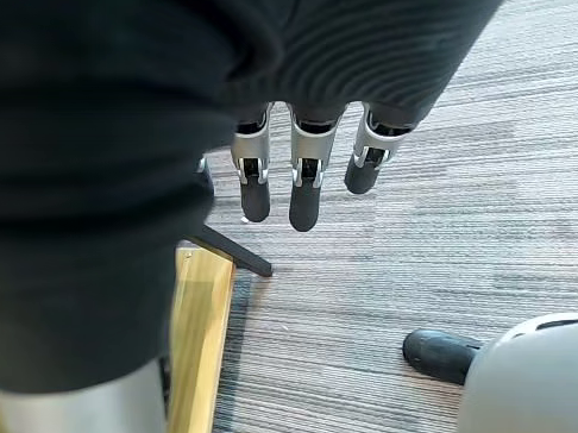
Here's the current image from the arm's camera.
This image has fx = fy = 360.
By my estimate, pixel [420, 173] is 0.622 metres from the camera.
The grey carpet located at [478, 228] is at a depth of 0.561 metres.
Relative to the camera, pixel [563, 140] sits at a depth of 0.559 metres.
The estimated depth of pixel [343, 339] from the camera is 0.582 metres.
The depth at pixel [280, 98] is 0.073 metres.
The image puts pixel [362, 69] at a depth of 0.068 metres.
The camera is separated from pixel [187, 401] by 0.525 metres.
